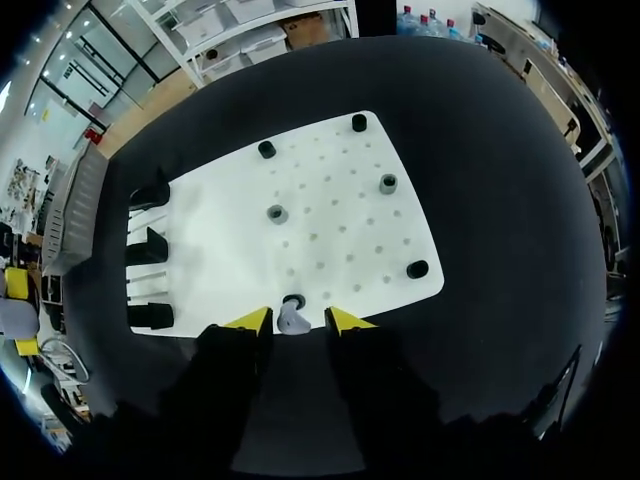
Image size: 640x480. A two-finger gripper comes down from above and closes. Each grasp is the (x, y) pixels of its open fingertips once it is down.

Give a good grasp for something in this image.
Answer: [[165, 341], [175, 286]]

